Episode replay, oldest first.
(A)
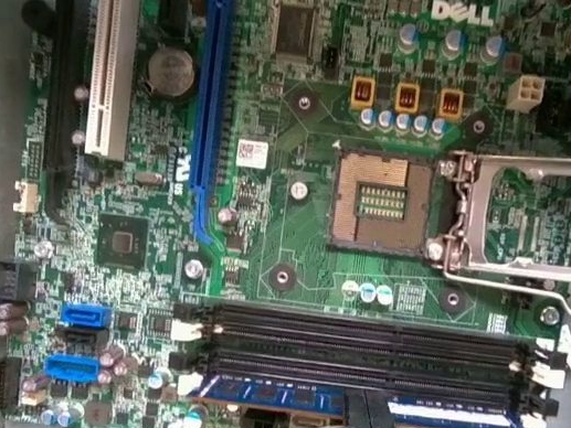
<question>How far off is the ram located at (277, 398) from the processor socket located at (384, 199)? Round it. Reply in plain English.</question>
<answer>Looks like 9 cm.</answer>
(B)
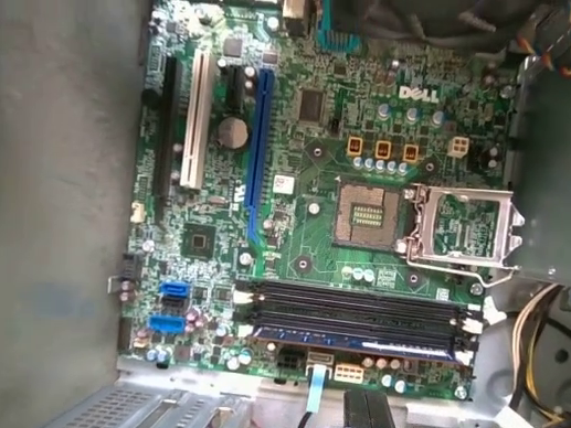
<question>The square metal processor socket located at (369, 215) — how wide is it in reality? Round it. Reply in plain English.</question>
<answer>Around 4 cm across.</answer>
